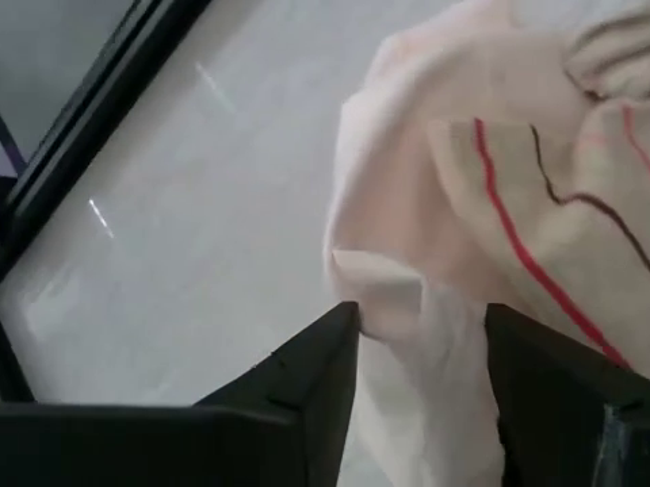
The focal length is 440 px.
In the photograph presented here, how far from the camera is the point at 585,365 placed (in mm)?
65

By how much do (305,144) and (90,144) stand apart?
150 mm

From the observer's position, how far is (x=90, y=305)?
276mm

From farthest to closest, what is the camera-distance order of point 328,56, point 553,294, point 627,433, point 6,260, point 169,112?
point 6,260
point 169,112
point 328,56
point 553,294
point 627,433

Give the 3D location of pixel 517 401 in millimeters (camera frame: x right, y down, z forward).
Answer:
(36, 30, 79)

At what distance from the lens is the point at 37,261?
301mm

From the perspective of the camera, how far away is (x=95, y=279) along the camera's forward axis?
27.4 cm

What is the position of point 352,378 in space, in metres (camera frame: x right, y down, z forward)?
(0.006, 0.030, 0.096)

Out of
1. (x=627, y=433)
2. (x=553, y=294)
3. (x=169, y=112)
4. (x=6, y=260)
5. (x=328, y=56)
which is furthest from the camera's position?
(x=6, y=260)

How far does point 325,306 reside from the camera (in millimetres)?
199

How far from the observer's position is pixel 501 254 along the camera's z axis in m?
0.10

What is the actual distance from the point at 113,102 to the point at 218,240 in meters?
0.11

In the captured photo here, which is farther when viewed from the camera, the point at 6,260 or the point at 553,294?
the point at 6,260

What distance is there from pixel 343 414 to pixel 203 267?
0.530 feet

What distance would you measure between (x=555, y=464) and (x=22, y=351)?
1.108ft

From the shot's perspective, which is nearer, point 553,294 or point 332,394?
point 332,394

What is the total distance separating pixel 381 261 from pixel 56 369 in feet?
0.87

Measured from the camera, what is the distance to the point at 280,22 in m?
0.22

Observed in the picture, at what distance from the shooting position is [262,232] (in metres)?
0.22

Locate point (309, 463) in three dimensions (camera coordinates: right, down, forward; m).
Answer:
(-0.002, 0.032, 0.065)

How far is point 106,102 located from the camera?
10.35 inches

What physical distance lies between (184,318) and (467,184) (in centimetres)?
18.0

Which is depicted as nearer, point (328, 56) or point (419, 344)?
point (419, 344)
